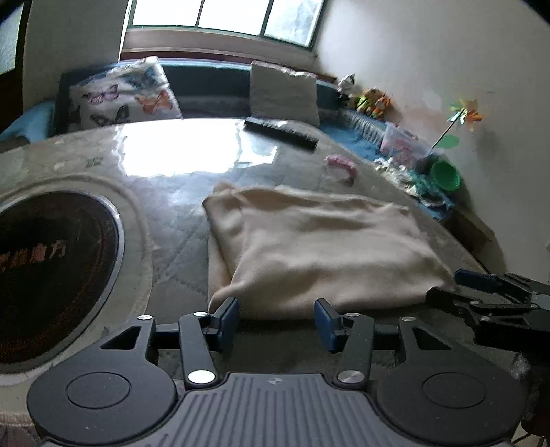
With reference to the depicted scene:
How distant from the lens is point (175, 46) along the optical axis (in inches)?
66.24

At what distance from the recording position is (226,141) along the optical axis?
1.426ft

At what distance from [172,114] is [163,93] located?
0.160m

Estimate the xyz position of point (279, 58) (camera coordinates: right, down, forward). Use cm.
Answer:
(3.0, -198.4, 224.1)

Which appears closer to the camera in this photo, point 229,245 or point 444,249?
point 229,245

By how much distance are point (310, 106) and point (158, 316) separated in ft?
6.773

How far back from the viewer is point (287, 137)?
0.513 m

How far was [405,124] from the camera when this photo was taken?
5.841 feet

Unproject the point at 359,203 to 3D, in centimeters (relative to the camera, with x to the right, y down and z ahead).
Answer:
(10.7, -5.0, 31.7)

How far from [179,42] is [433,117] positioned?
2275mm

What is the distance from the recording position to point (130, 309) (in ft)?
0.535

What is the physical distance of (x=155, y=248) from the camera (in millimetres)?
210

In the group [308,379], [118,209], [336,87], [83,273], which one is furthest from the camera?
[336,87]

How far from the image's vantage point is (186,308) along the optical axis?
17.7 cm

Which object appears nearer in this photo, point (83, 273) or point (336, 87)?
point (83, 273)

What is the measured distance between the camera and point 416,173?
1431 mm

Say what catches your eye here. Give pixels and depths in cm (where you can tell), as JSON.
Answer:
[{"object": "cream garment", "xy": [316, 240], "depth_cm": 24.7}, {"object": "round dark inset", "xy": [51, 275]}]

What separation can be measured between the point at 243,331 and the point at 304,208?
0.154m
